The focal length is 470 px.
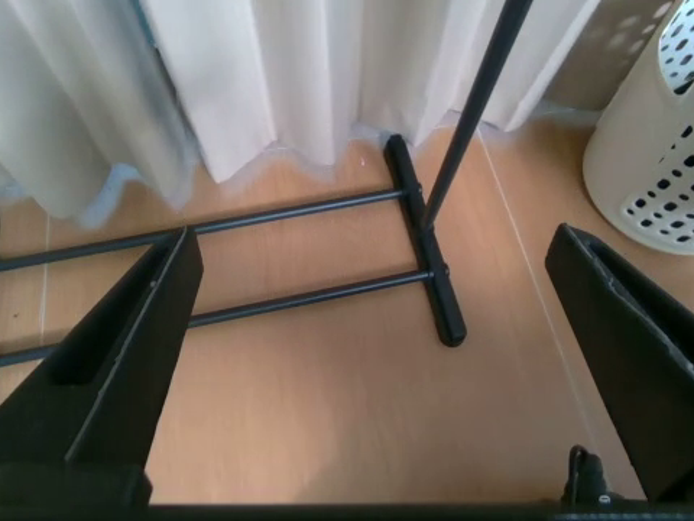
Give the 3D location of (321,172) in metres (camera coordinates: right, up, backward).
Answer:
(-0.048, 0.167, -0.907)

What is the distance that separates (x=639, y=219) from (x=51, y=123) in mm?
941

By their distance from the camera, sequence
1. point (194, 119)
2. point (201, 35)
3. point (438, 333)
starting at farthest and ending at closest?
point (438, 333), point (194, 119), point (201, 35)

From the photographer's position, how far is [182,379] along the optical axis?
742 mm

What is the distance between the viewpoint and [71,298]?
2.579 feet

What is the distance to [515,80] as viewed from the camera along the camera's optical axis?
819 millimetres

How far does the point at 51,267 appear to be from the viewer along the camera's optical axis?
0.81 meters

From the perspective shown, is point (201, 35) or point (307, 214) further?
point (307, 214)

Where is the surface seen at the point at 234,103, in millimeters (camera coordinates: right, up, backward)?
(-170, 239, -720)

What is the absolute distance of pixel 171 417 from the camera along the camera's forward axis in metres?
0.72

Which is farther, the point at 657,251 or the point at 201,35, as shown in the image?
the point at 657,251

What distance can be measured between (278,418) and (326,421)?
0.07m

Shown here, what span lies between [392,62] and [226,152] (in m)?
0.30

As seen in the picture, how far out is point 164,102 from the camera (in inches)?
26.92

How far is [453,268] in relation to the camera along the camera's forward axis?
2.753ft

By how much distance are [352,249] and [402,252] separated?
90 mm

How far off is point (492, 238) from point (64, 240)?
0.76m

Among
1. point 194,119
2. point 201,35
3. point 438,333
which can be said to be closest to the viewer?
point 201,35

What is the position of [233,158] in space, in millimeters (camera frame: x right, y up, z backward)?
(-195, 176, -819)

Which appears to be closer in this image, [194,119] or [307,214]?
[194,119]

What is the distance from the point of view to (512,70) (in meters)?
0.80

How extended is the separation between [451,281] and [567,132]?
0.43 m

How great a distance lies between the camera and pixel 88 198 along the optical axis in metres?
0.81
